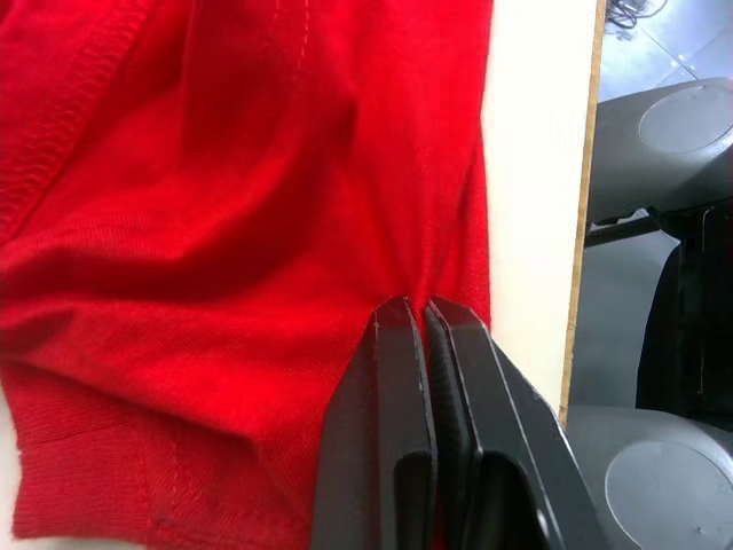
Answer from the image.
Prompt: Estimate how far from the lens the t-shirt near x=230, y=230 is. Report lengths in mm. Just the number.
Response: 98

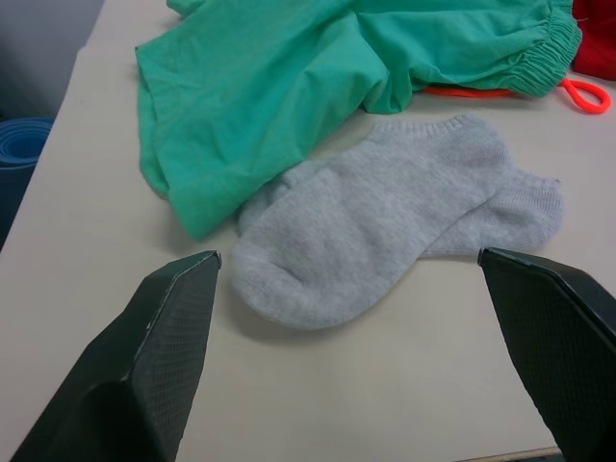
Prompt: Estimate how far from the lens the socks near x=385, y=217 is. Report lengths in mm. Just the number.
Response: 189

